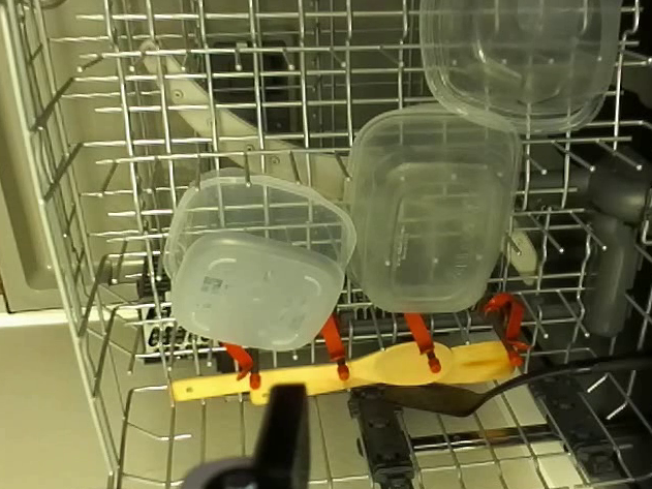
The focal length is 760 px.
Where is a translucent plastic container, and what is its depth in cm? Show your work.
Position in the image: (518, 20)
Endpoints: (423, 49), (617, 49)
Size in the image = 617 - 423 = 194 px
Actual size ≈ 15.6 cm
Distance = focal length * actual size / size in the image = 760 * 15.6 / 194 = 61.1 cm
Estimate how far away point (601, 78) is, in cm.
62.6
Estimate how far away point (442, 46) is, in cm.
61.0
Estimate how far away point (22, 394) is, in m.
1.067
